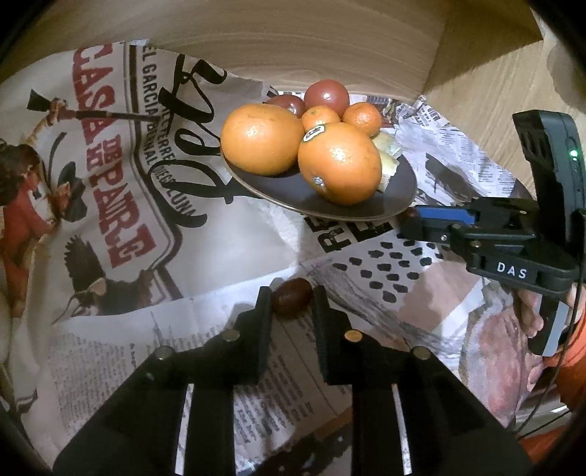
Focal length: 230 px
I need the actual distance from the dark grape at column 292, row 300 to pixel column 182, row 208, not the on-screen one. Approx. 11.0cm.
What is the true 3D distance from pixel column 153, row 274 to pixel column 311, row 417? Approx. 12.4cm.
What's the depth of the dark grape at column 292, row 300 in this frame? Approx. 11.5cm.
Depth of pixel column 153, row 274 from the viewer? Approx. 12.3cm.
How much distance lies between pixel column 357, row 158 and pixel column 189, row 221, point to point? Approx. 12.3cm.
I want the depth gap: how far behind pixel column 311, row 417 is pixel column 189, row 221? Approx. 6.8cm.
